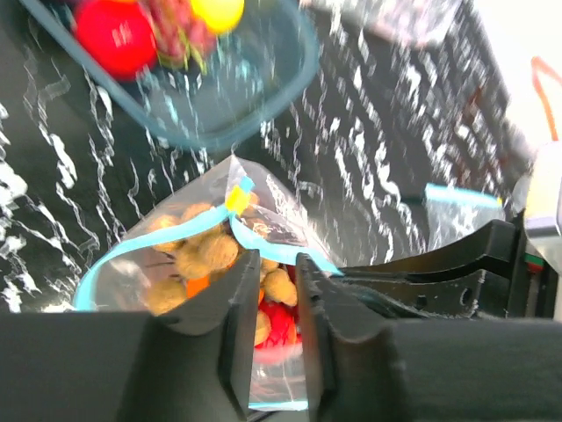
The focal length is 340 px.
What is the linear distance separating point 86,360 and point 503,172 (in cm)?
77.6

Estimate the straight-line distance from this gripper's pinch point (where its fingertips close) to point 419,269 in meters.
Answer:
0.091

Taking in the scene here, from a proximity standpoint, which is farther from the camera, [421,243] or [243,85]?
[421,243]

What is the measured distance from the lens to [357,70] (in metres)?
0.550

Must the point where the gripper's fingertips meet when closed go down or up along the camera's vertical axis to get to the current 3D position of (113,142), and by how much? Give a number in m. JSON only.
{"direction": "up", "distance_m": 0.099}

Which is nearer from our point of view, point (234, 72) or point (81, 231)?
point (81, 231)

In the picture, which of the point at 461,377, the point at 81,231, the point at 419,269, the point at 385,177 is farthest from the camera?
the point at 385,177

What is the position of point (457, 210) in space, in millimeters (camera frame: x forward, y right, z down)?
(561, 288, -6)

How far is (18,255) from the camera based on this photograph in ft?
1.073

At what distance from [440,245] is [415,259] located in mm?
377

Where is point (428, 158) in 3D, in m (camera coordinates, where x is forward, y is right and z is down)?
(0.580, 0.248, -0.094)

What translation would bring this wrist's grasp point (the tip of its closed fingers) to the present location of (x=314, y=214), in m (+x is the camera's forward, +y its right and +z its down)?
(0.321, 0.046, -0.019)

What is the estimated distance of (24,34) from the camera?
36.2cm

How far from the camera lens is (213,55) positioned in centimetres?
45.0

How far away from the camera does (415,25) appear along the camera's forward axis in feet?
2.015

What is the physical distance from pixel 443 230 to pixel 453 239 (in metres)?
0.022

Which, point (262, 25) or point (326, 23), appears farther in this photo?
point (326, 23)

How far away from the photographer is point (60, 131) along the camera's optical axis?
36.0 centimetres

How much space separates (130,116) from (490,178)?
621mm

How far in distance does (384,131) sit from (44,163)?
1.520 feet

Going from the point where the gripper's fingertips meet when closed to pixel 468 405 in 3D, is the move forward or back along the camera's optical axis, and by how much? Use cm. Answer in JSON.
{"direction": "back", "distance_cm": 11.5}

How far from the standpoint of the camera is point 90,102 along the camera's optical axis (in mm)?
377

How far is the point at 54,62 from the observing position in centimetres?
36.9

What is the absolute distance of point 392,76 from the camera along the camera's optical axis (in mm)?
580

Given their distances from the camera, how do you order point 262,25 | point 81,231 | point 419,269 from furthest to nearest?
point 262,25, point 81,231, point 419,269

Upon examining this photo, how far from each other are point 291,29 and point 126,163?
262mm

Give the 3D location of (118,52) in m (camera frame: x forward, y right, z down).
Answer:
(0.342, -0.165, -0.163)
